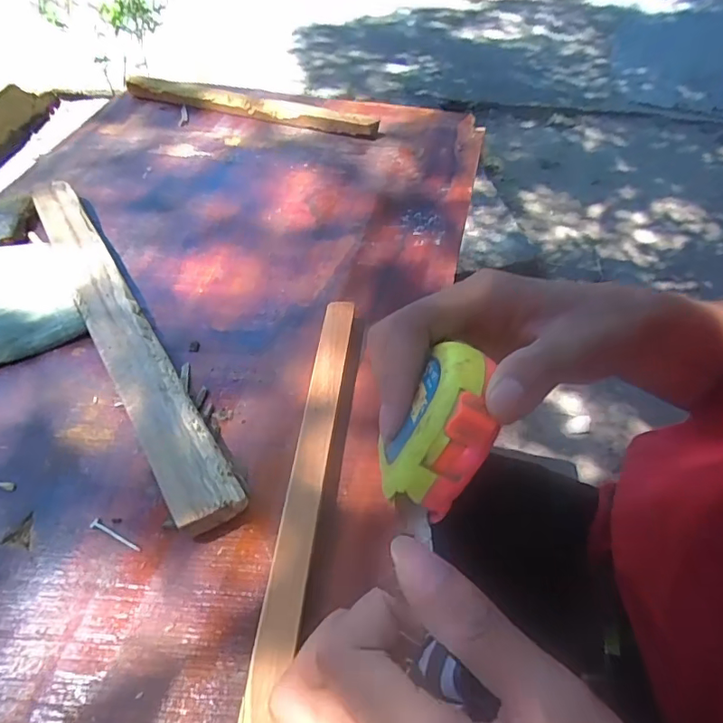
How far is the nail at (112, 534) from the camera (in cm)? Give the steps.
Edges: (90, 523), (140, 549)
Actual size ≈ 2.8 cm
Size in the image = sqrt((140 - 90)^2 + (549 - 523)^2) = 56 px
Focal length ≈ 510 px
Depth = focal length * actual size / size in the image = 510 * 2.8 / 56 = 25.5 cm
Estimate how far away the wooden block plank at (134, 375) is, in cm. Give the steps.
Edges: (49, 184), (219, 525)
Actual size ≈ 25.0 cm
Size in the image = sqrt((219 - 49)^2 + (525 - 184)^2) = 381 px
Depth = focal length * actual size / size in the image = 510 * 25.0 / 381 = 33.5 cm
